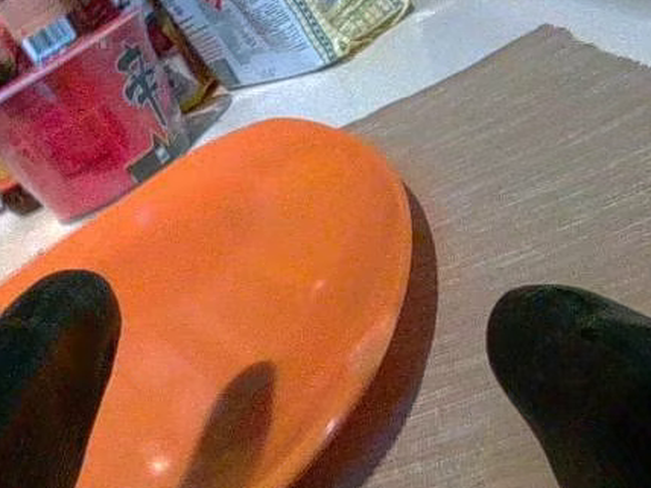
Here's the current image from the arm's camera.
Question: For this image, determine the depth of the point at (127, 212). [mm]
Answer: 251 mm

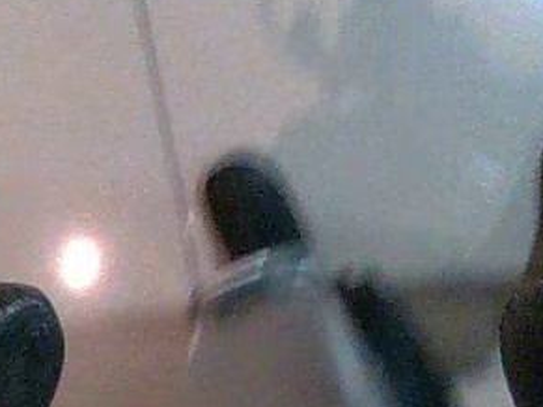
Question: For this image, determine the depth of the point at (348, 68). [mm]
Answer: 601 mm

